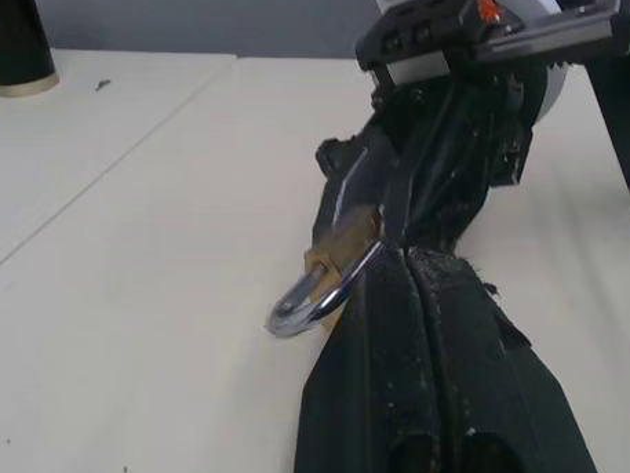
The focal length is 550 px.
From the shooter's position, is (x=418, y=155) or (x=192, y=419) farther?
(x=192, y=419)

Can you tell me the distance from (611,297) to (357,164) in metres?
0.189

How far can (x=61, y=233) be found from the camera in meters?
0.358

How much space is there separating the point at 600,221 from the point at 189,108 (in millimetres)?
371

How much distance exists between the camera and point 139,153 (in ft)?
1.458

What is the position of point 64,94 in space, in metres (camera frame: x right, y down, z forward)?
(-0.255, -0.146, 0.571)

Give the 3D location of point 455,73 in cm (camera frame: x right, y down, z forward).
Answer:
(4.0, -4.7, 15.2)

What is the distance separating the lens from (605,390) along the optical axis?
0.222 m

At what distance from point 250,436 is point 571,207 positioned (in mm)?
235

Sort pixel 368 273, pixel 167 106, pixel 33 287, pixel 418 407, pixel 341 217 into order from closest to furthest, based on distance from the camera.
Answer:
pixel 418 407
pixel 368 273
pixel 341 217
pixel 33 287
pixel 167 106

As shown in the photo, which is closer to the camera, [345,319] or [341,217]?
[345,319]

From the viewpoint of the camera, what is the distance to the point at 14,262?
13.24 inches

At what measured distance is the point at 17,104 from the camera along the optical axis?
55.8 centimetres

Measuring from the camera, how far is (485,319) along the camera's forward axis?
0.071 metres

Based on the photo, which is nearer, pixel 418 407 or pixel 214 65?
pixel 418 407

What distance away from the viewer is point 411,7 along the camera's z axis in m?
0.157

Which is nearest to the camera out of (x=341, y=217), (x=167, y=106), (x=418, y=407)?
(x=418, y=407)

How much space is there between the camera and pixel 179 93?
550mm

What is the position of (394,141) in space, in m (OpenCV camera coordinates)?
(0.023, -0.027, 0.155)

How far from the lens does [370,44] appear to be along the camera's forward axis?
16.2cm

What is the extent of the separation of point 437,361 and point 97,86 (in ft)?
1.955

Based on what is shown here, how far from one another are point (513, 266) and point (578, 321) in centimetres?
4.7

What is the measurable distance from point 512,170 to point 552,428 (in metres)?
0.122
